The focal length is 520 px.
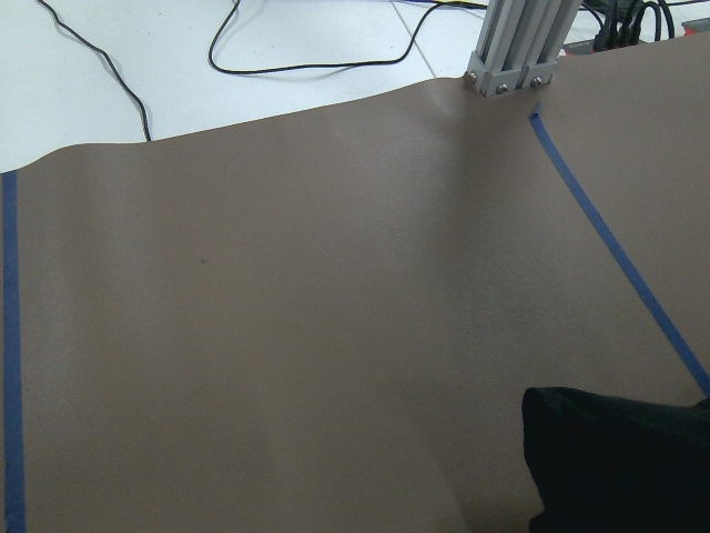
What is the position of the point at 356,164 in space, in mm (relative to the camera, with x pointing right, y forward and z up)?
(1, 392, 79)

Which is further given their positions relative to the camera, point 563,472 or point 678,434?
point 563,472

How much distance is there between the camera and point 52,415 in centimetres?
29.3

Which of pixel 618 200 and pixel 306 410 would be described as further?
pixel 618 200

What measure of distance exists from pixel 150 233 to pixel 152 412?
124 mm

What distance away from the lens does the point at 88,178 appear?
0.37 meters

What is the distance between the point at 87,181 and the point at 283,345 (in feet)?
0.63

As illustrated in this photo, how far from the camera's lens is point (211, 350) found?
316mm

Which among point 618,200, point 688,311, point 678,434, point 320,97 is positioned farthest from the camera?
point 320,97

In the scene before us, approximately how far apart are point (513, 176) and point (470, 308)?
12.0 centimetres

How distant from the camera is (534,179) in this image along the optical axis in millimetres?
392

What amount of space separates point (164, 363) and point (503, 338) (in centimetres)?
20.9

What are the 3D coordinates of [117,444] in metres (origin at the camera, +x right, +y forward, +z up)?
(-0.133, 0.287, -0.098)

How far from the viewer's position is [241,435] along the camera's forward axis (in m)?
0.29

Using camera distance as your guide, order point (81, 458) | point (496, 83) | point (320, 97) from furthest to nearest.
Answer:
point (320, 97)
point (496, 83)
point (81, 458)

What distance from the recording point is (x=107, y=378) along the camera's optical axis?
305mm

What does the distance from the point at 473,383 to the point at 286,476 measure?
0.12m

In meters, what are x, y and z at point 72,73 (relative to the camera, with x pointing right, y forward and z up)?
(-0.317, 0.576, 0.219)

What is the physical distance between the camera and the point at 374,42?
623 millimetres

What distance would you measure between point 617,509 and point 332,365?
0.17 metres

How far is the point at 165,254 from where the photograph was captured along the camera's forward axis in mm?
347

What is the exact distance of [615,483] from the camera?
0.797 ft

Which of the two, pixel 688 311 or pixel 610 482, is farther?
pixel 688 311
